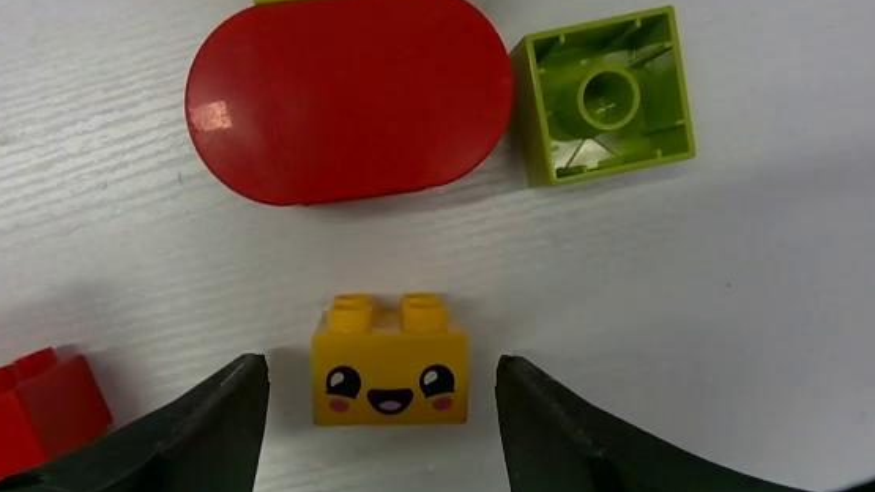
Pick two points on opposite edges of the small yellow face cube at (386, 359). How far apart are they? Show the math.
Physical size ≈ 3.1 cm
Endpoints: (312, 360), (467, 358)
Size in the image = √((467 - 312)² + (360 - 358)²) = 155 px
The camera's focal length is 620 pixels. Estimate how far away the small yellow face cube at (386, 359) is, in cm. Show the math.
Distance = focal length × physical size / size in the image = 620 × 3.1 / 155 = 12.4 cm
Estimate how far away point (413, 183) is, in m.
0.122
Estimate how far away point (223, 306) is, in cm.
15.5
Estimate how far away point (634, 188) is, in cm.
15.3
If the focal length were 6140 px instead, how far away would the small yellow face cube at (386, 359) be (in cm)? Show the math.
Distance = focal length × physical size / size in the image = 6140 × 3.1 / 155 = 122.8 cm
